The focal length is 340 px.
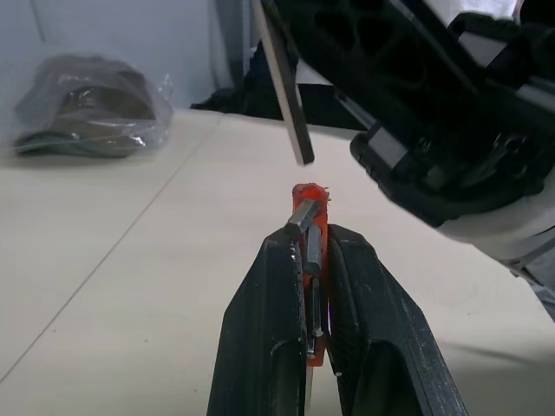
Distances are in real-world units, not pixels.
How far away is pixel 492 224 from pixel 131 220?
329 mm

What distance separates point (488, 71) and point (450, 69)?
1.4 cm

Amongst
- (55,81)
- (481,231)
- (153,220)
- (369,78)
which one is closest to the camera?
(369,78)

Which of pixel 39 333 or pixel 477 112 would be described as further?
pixel 39 333

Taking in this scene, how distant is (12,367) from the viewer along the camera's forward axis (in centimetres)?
21.5

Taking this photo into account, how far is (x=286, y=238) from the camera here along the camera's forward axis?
8.0cm

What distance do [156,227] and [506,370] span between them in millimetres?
319

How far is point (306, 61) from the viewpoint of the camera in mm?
85

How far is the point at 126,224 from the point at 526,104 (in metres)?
0.343

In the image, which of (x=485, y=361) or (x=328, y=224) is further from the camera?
(x=485, y=361)

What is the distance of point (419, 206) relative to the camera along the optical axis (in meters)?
0.116

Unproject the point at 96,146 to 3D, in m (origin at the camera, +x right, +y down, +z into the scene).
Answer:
(-0.239, -0.082, 0.444)

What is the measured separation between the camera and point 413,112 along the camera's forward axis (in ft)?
0.306

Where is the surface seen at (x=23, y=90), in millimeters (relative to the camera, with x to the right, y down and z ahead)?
(-353, -164, 466)

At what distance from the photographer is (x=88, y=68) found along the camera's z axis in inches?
19.36

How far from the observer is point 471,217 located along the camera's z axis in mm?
111

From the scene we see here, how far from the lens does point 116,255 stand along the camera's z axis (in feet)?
1.009

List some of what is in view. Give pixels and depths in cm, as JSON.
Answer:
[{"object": "hex key holder", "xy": [309, 217], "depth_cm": 8.8}]
